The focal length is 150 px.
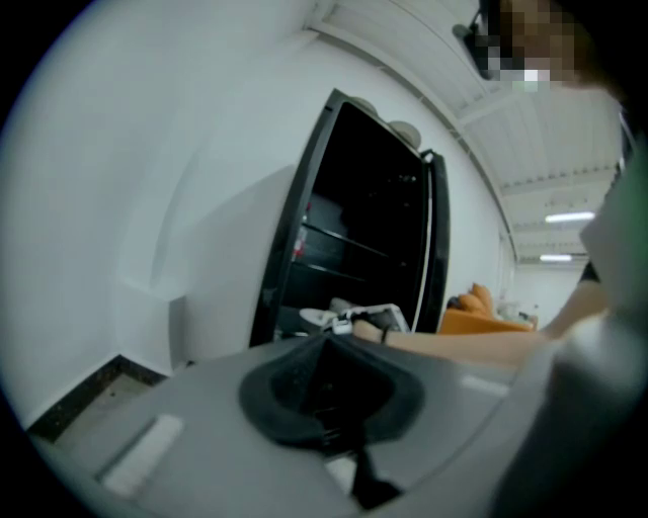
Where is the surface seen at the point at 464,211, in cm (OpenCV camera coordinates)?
(141.7, -48.6, 121.6)

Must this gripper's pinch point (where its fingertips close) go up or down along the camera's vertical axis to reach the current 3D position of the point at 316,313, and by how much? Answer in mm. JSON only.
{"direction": "down", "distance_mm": 108}

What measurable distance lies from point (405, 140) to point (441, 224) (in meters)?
0.281

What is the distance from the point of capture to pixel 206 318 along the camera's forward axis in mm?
461

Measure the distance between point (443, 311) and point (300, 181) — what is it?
1.388 m

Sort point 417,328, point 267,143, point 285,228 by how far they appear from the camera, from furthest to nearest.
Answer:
point 267,143 → point 417,328 → point 285,228

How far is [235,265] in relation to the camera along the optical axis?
0.510 m

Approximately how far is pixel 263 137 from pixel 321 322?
768 mm

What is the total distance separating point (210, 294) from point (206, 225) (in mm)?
257

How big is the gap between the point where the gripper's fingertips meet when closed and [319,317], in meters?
0.331

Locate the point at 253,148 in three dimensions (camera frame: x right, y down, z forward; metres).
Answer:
(-0.306, -0.471, 0.527)

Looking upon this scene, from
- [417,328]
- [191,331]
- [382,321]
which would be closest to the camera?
[382,321]

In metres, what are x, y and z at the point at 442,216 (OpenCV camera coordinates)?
(0.313, -0.116, 0.343)

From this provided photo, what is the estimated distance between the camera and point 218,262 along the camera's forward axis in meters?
0.487

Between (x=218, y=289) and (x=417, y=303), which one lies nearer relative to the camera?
(x=417, y=303)

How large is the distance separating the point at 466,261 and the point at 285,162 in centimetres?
174.5

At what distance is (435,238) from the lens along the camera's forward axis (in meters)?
0.338

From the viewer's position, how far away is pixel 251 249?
0.533 metres

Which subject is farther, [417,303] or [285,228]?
[417,303]

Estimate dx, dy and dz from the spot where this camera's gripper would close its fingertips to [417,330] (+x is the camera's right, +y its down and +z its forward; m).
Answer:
(0.218, 0.123, 0.216)

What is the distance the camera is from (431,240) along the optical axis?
1.157ft

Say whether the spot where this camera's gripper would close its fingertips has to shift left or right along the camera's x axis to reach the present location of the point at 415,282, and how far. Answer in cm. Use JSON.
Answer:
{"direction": "right", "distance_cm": 22.0}

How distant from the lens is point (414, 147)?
1.270 ft

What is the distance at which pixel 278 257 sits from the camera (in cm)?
21.5

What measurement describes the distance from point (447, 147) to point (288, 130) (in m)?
1.731

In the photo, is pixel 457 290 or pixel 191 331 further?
pixel 457 290

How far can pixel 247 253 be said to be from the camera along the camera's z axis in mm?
528
